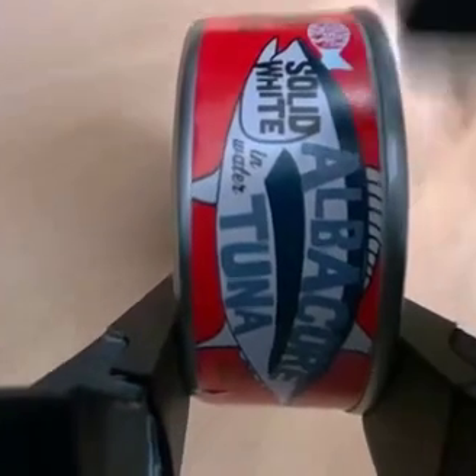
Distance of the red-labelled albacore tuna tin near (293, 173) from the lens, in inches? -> Around 2.8 inches
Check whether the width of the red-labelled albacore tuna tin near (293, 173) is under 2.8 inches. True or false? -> True
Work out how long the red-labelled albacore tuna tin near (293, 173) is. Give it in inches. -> Around 2.6 inches
